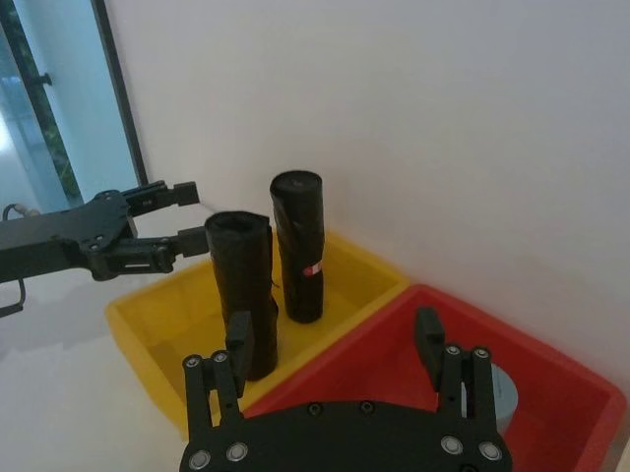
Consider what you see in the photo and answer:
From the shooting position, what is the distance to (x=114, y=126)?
0.91 metres

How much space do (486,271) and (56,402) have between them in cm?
40.4

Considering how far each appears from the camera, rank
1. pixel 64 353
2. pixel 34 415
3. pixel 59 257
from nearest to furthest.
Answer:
pixel 59 257, pixel 34 415, pixel 64 353

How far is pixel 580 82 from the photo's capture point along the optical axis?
24.3 centimetres

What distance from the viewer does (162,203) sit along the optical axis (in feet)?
1.00

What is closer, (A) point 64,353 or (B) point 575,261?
(B) point 575,261

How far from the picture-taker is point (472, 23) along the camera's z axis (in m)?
0.28

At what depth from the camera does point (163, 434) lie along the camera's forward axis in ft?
1.05

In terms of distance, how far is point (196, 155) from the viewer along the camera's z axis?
640mm

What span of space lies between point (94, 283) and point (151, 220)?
0.593 ft

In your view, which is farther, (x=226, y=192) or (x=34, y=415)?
(x=226, y=192)

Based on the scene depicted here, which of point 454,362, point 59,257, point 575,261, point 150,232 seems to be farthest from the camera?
point 150,232

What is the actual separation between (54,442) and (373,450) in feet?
1.11

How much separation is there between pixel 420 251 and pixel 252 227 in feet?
0.59

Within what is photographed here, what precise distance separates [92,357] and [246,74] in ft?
1.18

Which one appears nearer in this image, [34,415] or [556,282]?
[556,282]

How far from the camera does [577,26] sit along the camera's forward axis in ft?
0.77

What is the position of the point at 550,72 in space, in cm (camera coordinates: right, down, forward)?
(15.4, -10.8, 25.2)

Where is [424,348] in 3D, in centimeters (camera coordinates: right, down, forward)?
(4.4, 4.6, 15.8)

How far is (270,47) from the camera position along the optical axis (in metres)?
0.43

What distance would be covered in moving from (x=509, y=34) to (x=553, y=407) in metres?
0.28

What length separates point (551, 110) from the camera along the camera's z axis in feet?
0.85

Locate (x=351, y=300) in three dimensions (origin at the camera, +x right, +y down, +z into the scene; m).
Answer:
(0.040, 0.073, 0.441)
